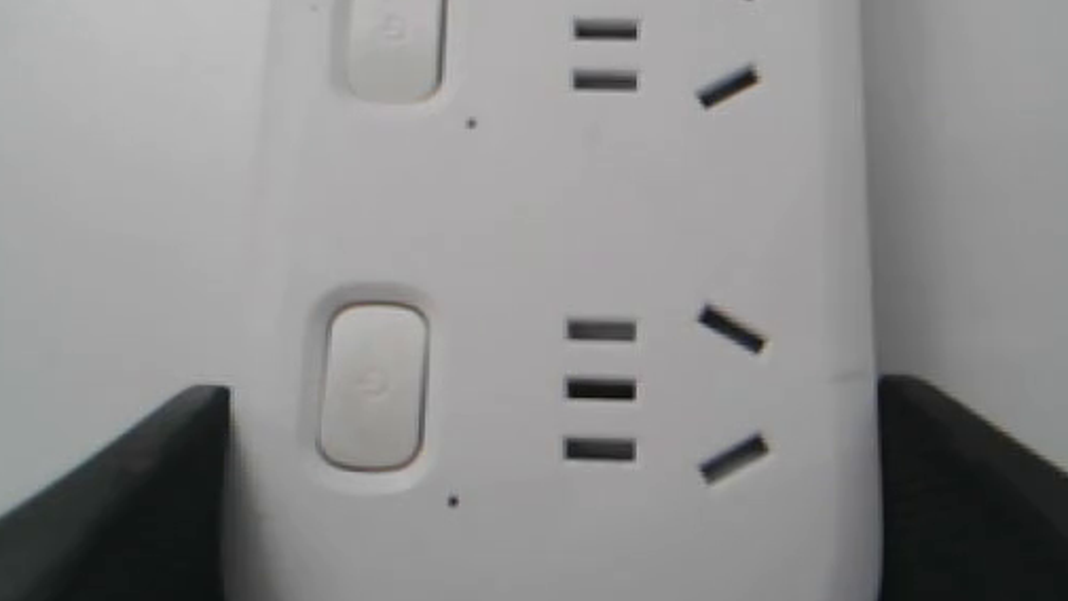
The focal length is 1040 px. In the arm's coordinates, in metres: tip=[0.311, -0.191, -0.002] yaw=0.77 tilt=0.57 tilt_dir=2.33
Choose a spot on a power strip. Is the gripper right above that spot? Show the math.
Power strip: pixel (553, 470)
Going straight down, the gripper lands at: (556, 499)
Error right in the image ≈ -0.001 m
Error up in the image ≈ 0.004 m
Image right, in the arm's axes = (cos(yaw), sin(yaw)) = (cos(0.77), sin(0.77)) = (0.718, 0.696)
Image up, in the arm's axes = (-sin(yaw), cos(yaw)) = (-0.696, 0.718)
Move = error right · image right + error up · image up = -0.001 · (0.718, 0.696) + 0.004 · (-0.696, 0.718) = (-0.004, 0.002) m
Goal = tip + move = (0.311, -0.191) + (-0.004, 0.002) = (0.307, -0.189) m
Length of the move = √((-0.004)² + 0.002²) = 0.004 m
Lined up (within 0.02 m)? 0.004 < 0.02, so yes
